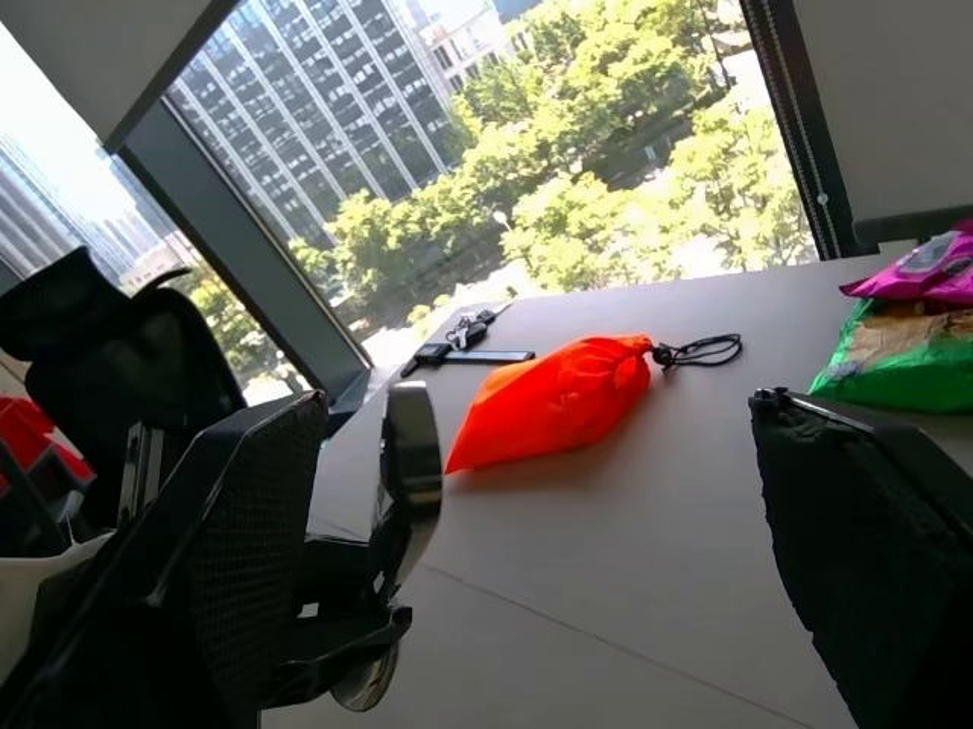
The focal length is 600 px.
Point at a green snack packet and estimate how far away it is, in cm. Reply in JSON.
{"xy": [903, 356], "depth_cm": 36.1}
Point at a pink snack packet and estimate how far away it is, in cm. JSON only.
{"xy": [934, 272], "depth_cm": 38.8}
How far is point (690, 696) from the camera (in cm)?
30.5
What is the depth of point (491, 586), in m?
0.436
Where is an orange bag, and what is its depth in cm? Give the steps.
Location: (552, 403)
Opposite edges: (459, 434), (649, 370)
Apparent span = √((649 − 459)² + (434 − 370)²) = 200 px
Real span ≈ 17.8 cm
Distance = focal length × real span / apparent span = 600 × 17.8 / 200 = 53.4 cm
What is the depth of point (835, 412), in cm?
8.1
